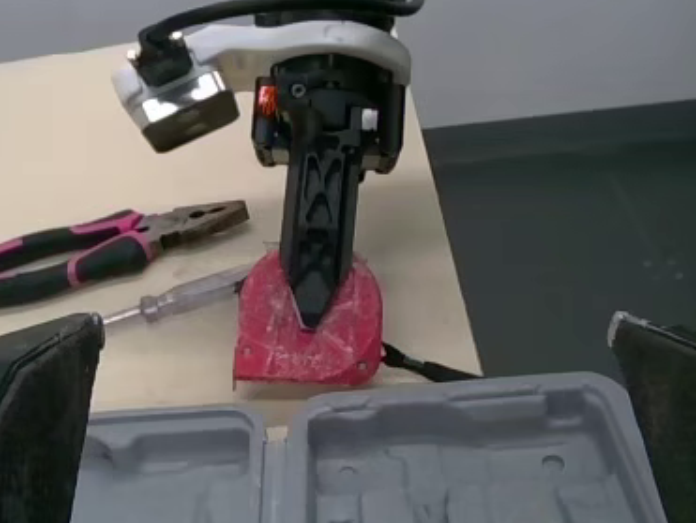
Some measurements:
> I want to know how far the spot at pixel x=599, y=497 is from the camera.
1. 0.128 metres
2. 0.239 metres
2.
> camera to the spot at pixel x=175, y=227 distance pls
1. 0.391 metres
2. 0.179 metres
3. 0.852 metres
1.
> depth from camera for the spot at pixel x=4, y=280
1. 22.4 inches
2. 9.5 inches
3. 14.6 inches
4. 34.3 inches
3.
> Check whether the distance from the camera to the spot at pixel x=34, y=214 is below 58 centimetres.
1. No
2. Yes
2.
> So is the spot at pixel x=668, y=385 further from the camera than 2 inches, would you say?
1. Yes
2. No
1.
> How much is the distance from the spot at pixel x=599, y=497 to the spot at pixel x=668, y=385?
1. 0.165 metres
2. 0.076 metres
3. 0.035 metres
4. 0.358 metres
1.
